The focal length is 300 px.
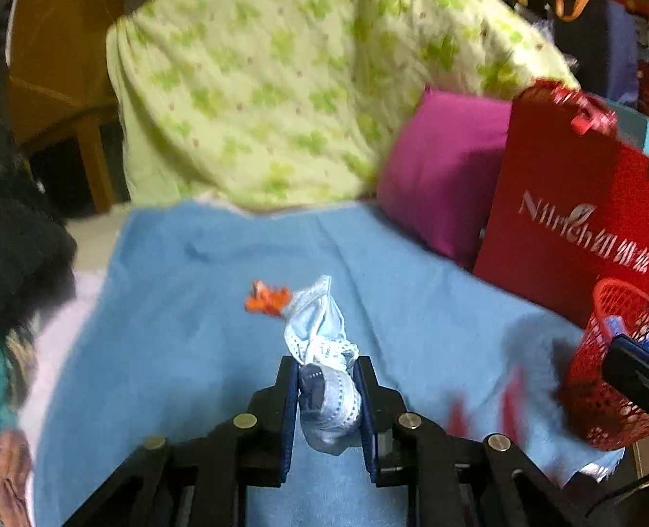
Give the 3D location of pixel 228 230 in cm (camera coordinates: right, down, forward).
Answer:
(-22.2, -7.8, 66.1)

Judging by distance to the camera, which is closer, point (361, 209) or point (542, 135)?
point (542, 135)

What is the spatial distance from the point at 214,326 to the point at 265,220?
1.244 feet

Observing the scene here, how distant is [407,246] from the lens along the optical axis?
603mm

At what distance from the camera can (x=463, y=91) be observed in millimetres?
611

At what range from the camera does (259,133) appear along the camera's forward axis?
89.6 centimetres

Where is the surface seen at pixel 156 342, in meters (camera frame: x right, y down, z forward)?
(-0.257, 0.117, 0.392)

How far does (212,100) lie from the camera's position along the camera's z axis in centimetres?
82.5

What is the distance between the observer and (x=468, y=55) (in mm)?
545

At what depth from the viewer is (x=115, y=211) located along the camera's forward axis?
0.76 m

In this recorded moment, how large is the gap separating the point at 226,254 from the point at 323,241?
20.6cm

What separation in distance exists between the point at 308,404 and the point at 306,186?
0.83 m

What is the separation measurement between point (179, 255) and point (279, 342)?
35.2cm

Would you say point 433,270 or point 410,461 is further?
point 433,270

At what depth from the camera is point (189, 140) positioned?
79.0 cm

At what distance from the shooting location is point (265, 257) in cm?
58.1

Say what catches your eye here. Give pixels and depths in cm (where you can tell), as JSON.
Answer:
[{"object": "green flowered quilt", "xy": [299, 78], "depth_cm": 86.5}, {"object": "magenta pillow", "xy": [439, 184], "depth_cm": 52.5}, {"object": "red Nilrich paper bag", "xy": [580, 233]}, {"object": "crumpled light-blue face mask", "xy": [321, 339], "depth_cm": 11.4}, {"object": "blue blanket", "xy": [187, 344], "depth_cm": 39.1}, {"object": "orange wrapper", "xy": [267, 299], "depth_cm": 43.9}]

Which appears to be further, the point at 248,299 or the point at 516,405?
the point at 248,299
